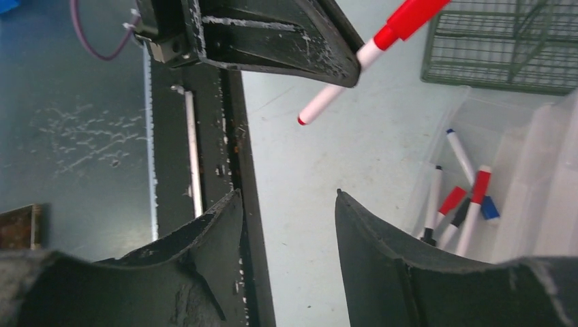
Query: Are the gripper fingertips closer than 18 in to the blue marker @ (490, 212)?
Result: yes
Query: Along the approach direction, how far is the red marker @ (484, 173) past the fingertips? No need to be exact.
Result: about 10 cm
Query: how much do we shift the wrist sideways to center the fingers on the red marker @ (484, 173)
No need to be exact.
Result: 20 cm to the right
